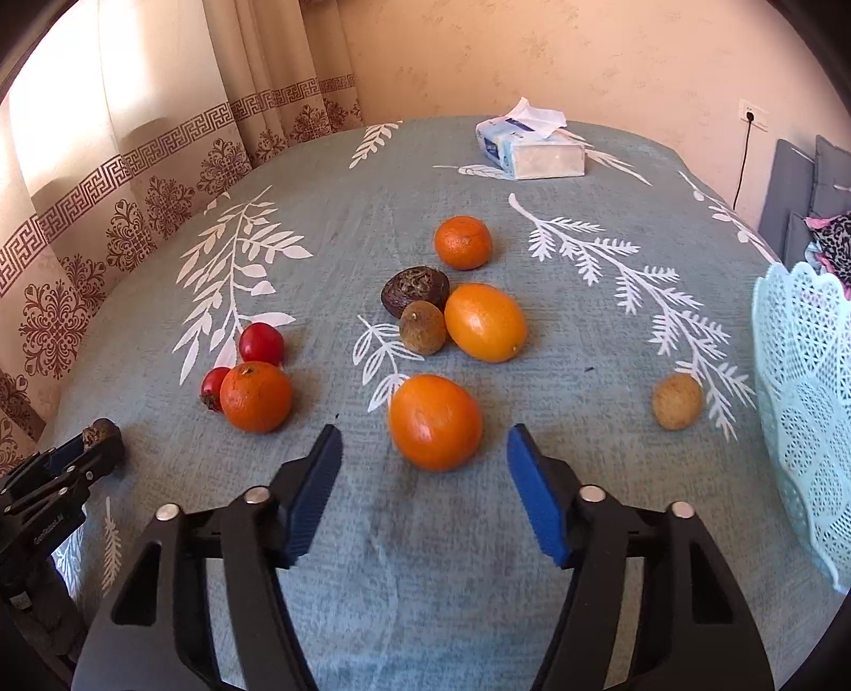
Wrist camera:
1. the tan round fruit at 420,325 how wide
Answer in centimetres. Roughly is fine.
2 centimetres
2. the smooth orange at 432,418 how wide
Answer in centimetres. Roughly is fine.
4 centimetres
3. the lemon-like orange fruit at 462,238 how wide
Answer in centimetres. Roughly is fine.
4 centimetres
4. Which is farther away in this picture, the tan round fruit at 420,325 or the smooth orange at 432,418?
The tan round fruit
